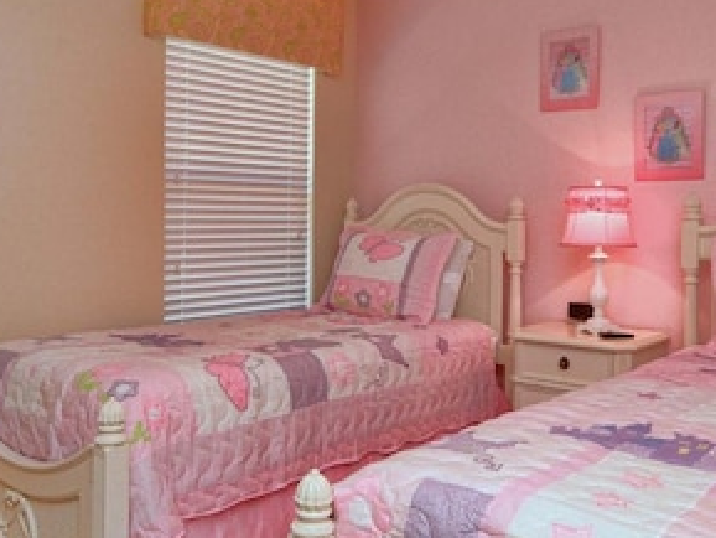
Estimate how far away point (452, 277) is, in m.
3.304
